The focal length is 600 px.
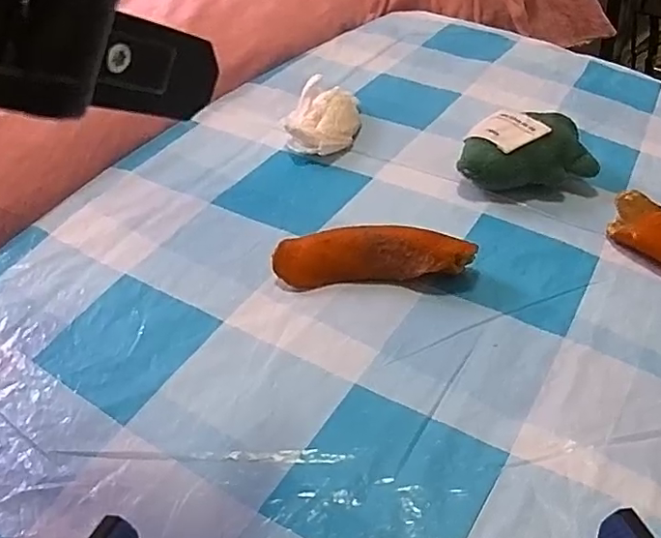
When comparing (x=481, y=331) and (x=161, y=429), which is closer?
(x=161, y=429)

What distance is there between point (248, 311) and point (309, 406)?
5.1 cm

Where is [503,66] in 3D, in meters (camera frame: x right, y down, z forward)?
(0.117, -0.144, 0.385)

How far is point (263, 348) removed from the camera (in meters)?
0.21

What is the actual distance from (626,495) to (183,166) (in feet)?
0.84

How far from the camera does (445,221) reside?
0.854ft

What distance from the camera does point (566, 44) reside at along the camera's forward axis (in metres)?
0.72

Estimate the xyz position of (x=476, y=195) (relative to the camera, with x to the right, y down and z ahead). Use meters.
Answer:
(0.068, -0.035, 0.274)

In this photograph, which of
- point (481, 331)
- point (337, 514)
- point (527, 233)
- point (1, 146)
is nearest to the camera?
point (337, 514)

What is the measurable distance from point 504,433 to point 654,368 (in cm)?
6.7

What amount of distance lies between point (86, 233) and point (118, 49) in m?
0.19

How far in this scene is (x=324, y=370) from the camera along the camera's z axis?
20.1 centimetres

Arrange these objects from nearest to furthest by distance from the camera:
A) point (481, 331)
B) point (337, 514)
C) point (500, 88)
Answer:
point (337, 514)
point (481, 331)
point (500, 88)

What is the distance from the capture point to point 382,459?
0.568 ft

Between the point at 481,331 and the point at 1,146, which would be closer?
the point at 481,331

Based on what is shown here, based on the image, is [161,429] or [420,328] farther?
[420,328]

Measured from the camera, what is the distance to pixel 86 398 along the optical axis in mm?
195

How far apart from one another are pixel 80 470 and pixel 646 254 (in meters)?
0.24

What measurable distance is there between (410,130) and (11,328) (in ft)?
0.74

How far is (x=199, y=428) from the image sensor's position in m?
0.18

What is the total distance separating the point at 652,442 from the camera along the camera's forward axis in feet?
0.55

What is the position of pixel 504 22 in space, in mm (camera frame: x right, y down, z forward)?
(188, -282, 609)

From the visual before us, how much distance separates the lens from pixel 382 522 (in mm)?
157
